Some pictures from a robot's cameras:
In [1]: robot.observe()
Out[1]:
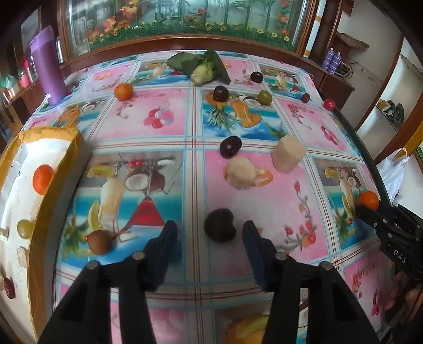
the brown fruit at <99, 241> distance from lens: 0.096 m.
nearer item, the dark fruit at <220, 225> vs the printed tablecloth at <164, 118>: The dark fruit.
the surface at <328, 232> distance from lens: 0.135 m.
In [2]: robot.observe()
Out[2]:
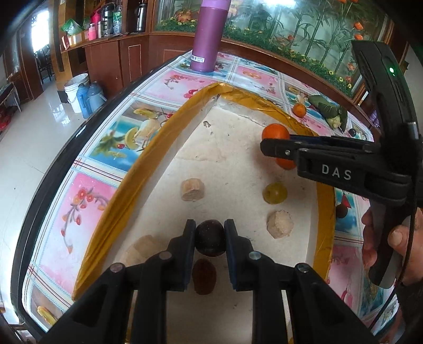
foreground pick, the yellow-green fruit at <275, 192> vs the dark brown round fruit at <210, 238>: The dark brown round fruit.
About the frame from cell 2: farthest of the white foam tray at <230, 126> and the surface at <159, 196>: The white foam tray at <230, 126>.
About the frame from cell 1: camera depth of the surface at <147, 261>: 0.071 m.
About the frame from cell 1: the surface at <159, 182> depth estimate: 0.147 m.
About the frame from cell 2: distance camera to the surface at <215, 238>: 0.105 m.
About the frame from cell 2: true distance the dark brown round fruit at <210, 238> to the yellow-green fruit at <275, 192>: 0.090 m.
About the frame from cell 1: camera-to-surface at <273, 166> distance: 0.171 m.
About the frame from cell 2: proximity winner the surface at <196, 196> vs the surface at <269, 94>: The surface at <196, 196>.
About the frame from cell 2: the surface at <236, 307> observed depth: 0.110 m.
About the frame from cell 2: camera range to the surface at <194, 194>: 0.148 m.
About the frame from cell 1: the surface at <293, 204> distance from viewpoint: 0.149 m.
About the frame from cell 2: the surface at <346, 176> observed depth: 0.066 m.
